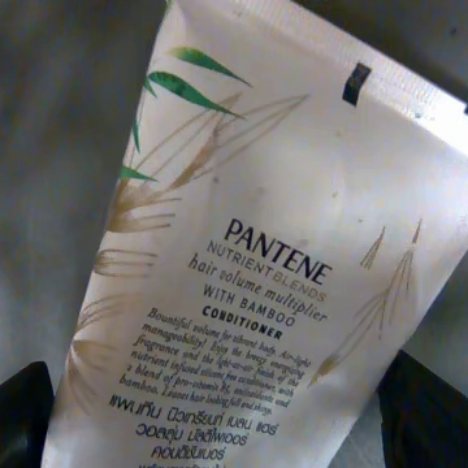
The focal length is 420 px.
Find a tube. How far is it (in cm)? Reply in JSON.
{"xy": [317, 177], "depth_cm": 7.4}
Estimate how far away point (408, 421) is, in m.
0.07
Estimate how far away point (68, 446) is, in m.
0.08
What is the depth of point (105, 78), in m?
0.09
